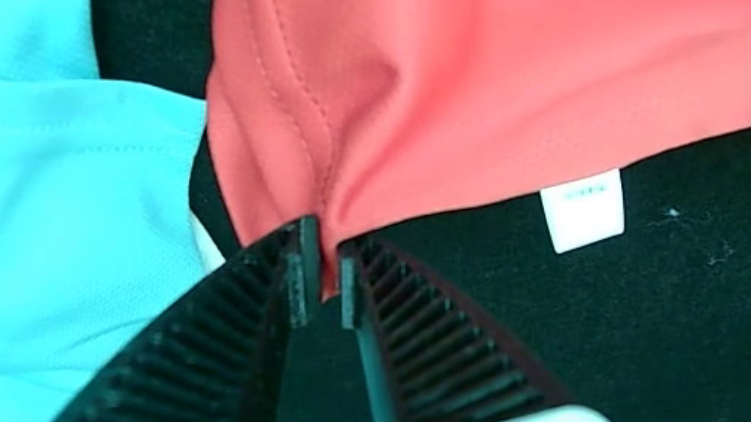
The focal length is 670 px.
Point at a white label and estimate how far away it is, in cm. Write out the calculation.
Pixel: (583, 208)
Edge pixels: (547, 222), (624, 202)
Size in pixels = sqrt((624 - 547)^2 + (222 - 202)^2) = 80 px
Actual size ≈ 2.4 cm
Depth = focal length * actual size / size in pixels = 670 * 2.4 / 80 = 20.1 cm
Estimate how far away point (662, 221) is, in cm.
20.9
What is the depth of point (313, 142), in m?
0.153
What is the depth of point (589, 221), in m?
0.207
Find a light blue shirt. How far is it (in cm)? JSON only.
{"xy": [29, 202], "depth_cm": 17.1}
